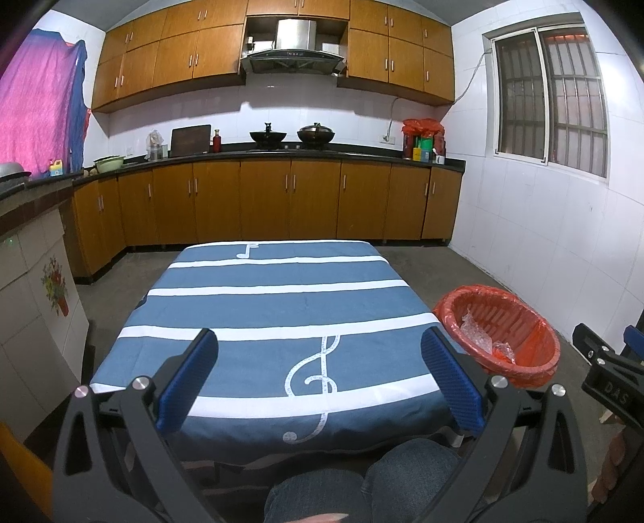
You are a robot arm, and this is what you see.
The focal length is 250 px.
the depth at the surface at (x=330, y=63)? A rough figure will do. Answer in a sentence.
Seen from the camera, the surface at (x=330, y=63) lies at a depth of 1.6 meters.
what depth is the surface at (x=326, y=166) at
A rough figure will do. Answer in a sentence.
In this image, the depth of the surface at (x=326, y=166) is roughly 1.8 meters.
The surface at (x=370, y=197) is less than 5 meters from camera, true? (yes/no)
yes
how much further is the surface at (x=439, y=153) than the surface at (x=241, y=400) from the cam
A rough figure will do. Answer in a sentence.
Taking the surface at (x=241, y=400) as the reference, the surface at (x=439, y=153) is farther away by 1.8 meters.
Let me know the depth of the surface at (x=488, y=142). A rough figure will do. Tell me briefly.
The depth of the surface at (x=488, y=142) is 1.5 meters.
